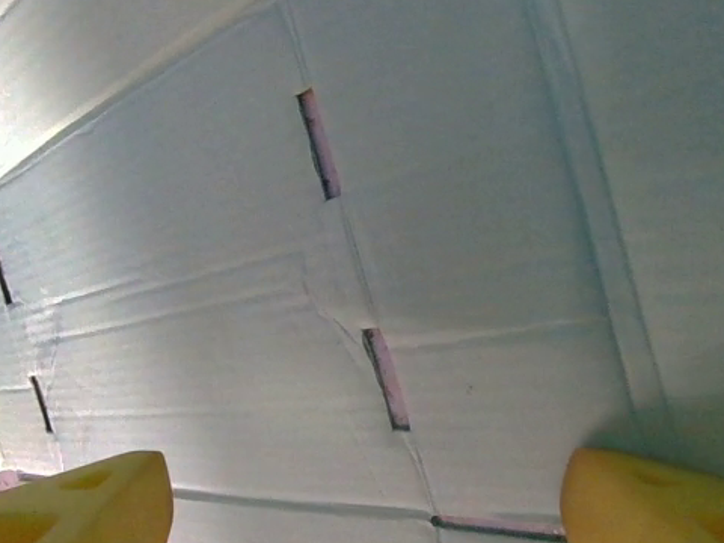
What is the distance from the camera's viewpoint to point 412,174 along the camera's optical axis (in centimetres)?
9.8

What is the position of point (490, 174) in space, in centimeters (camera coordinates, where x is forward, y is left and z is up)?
(9.0, -2.0, 1.5)

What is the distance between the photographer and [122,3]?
13.0cm

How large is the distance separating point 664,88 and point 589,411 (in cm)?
4.7

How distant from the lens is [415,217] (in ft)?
0.326

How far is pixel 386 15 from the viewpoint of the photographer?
9.4 cm

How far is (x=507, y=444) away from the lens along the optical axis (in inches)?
3.89

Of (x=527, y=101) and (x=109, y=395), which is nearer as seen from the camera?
(x=527, y=101)

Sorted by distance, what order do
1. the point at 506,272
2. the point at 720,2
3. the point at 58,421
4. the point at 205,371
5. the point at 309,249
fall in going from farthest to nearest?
the point at 58,421
the point at 205,371
the point at 309,249
the point at 506,272
the point at 720,2

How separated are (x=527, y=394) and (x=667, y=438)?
2.1 cm

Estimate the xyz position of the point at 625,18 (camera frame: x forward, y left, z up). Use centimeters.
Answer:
(7.5, -3.4, 3.2)

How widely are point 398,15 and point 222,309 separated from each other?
0.074 meters

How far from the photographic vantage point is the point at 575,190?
0.273ft

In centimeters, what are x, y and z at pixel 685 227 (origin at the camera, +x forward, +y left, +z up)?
(7.6, -4.2, 0.6)

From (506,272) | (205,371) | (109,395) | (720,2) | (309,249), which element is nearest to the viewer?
(720,2)

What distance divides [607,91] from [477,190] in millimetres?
23

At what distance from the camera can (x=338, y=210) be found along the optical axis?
0.355ft

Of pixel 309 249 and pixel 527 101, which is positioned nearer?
pixel 527 101

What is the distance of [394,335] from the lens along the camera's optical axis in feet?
0.352

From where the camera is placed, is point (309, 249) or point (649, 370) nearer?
point (649, 370)

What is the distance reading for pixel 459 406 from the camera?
10.3cm

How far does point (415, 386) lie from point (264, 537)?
66 mm

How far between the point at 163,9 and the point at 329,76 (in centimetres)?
4.6
